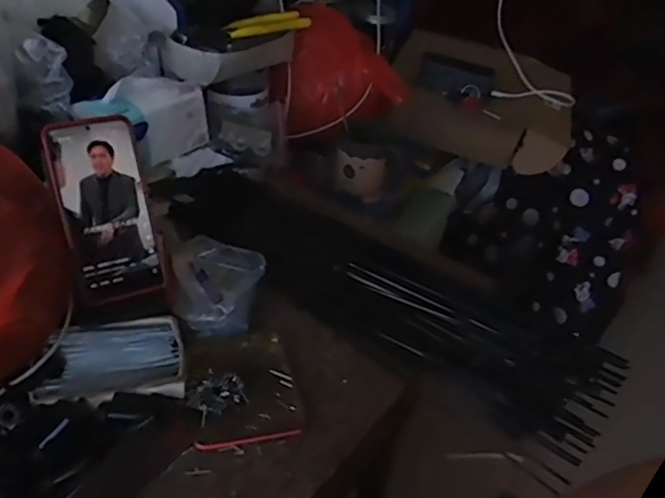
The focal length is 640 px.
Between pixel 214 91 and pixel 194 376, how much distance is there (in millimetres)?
488

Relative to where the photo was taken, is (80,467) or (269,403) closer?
(80,467)

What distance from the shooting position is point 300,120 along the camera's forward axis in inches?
42.32

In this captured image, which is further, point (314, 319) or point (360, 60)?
point (360, 60)

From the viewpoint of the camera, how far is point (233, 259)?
2.335 ft

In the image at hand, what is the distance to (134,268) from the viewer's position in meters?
0.60

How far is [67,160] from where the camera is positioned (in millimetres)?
568

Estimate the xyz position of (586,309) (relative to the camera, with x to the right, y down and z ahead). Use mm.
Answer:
(576, 138, 1447)

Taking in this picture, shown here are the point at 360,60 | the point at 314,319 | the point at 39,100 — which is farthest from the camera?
the point at 360,60

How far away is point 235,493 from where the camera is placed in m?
0.52

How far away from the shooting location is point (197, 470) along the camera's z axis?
20.94 inches

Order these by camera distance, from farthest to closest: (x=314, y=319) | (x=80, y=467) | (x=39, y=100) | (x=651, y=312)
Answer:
1. (x=651, y=312)
2. (x=39, y=100)
3. (x=314, y=319)
4. (x=80, y=467)

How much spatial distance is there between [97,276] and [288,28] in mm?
545

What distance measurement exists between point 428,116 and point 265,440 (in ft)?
2.24

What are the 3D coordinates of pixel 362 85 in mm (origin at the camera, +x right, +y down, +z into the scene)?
(49, -268, 1047)

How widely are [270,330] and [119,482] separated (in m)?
0.21

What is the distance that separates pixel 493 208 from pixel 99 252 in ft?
3.35

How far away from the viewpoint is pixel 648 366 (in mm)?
1438

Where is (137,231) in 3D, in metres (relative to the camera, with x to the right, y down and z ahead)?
(-0.182, -0.017, 0.598)

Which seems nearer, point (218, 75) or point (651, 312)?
point (218, 75)

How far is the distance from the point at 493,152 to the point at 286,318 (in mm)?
614

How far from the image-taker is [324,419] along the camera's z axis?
0.59 m

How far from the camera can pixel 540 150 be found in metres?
1.09
